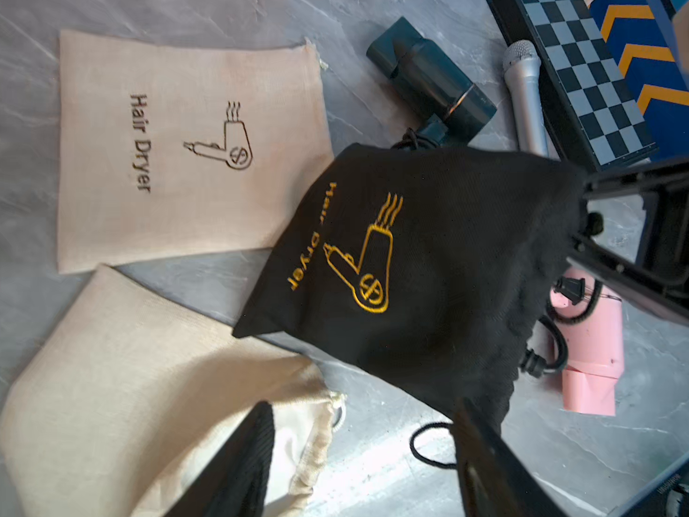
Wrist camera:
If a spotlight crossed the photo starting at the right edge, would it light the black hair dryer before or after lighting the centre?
before
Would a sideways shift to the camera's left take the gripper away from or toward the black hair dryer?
away from
